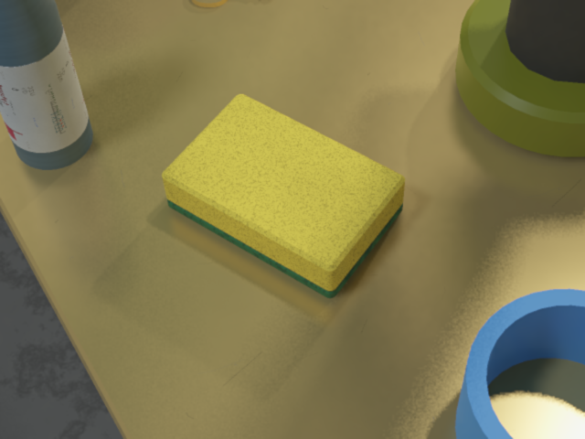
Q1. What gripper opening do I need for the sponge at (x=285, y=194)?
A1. approximately 72 millimetres

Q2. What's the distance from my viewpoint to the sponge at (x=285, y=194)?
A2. approximately 525 millimetres

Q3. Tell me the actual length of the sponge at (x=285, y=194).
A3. approximately 108 millimetres

